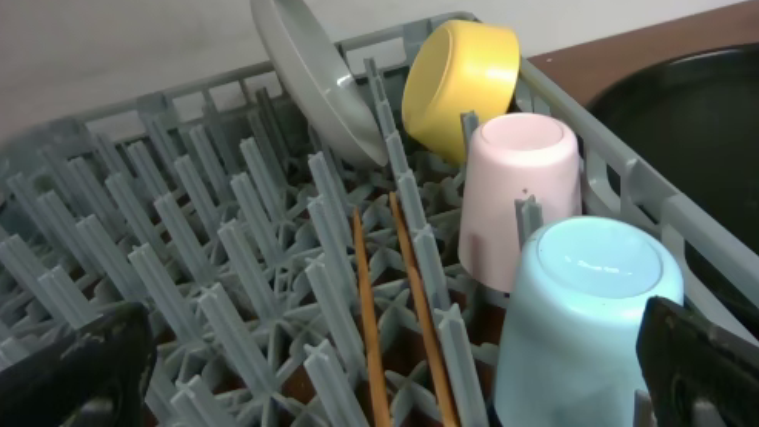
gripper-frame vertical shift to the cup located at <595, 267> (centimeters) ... 4.5 down
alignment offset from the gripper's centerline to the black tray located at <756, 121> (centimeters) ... 29.1 right, 8.4 down
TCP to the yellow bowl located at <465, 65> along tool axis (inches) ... 10.8
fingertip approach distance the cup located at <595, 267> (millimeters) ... 73
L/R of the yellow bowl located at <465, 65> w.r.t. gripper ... right
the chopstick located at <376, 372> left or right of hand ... left
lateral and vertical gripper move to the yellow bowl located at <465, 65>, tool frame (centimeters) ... 4.7 right, 3.0 down
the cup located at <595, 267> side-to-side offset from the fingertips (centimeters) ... 7.1 right
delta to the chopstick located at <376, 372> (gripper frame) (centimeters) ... 1.2 left, 14.6 down, 11.2 forward
